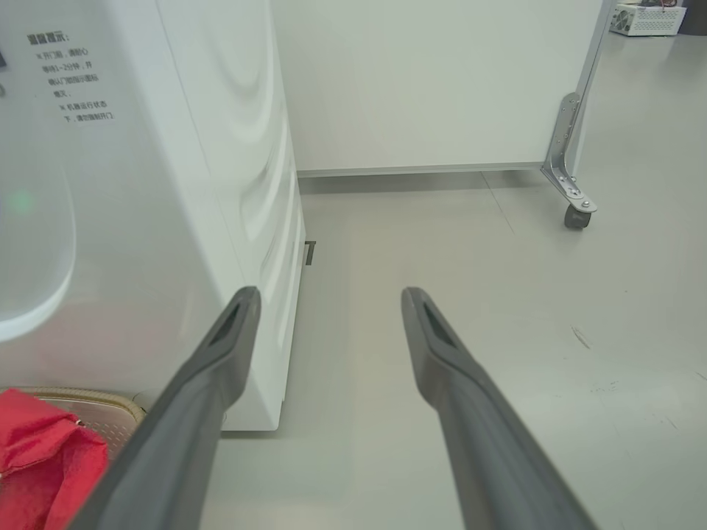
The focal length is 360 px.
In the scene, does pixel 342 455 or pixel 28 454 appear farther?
pixel 342 455

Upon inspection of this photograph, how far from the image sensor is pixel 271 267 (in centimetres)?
47.0

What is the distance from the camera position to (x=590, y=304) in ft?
2.122

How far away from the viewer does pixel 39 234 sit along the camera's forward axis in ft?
0.840

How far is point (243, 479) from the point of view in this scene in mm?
427

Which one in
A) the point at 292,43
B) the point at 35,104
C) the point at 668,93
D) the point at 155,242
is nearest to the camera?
the point at 35,104

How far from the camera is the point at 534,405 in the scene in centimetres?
50.7

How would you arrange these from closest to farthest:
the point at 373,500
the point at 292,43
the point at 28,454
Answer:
the point at 28,454 → the point at 373,500 → the point at 292,43

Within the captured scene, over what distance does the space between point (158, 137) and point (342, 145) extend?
0.676 meters

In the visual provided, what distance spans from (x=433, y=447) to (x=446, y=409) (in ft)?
1.444

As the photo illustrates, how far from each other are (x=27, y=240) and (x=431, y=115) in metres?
0.759

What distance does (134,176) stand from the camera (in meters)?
0.215

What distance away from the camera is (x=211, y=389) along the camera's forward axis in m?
0.071

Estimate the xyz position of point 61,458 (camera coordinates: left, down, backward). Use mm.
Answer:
(287, 189, -307)

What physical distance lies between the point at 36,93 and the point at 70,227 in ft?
0.304

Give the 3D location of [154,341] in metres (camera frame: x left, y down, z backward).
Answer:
(0.188, 0.071, -0.318)

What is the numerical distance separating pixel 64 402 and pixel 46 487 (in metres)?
0.094

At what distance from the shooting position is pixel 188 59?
24.9 cm

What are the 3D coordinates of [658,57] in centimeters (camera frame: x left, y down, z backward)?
(-155.6, -106.5, -201.2)

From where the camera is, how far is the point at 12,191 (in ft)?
0.766

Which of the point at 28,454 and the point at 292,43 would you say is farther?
the point at 292,43

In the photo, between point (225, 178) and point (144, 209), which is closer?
point (144, 209)

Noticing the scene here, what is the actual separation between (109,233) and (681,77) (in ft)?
7.482
